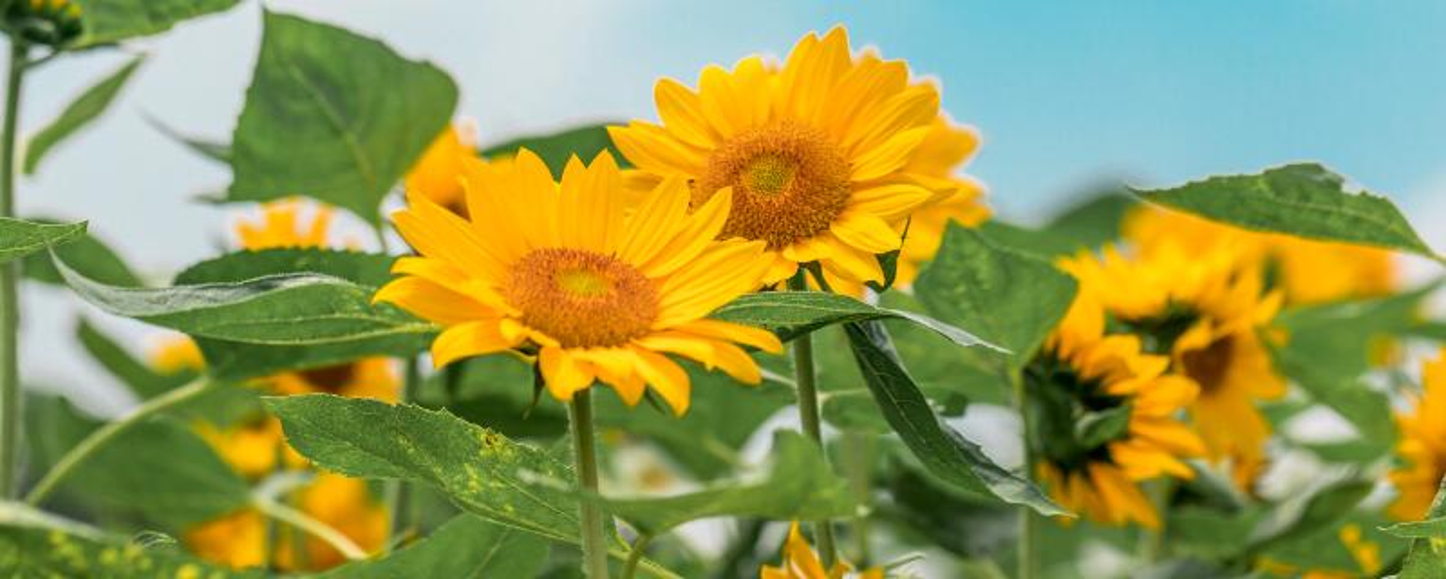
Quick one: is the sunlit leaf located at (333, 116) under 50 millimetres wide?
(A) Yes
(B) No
B
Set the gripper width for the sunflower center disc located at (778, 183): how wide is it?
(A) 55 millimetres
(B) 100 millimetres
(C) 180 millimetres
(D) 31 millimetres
A
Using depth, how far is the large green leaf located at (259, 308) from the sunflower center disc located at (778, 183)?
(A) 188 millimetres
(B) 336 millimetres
A
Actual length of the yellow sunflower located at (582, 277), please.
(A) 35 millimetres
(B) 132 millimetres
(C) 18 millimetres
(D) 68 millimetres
B
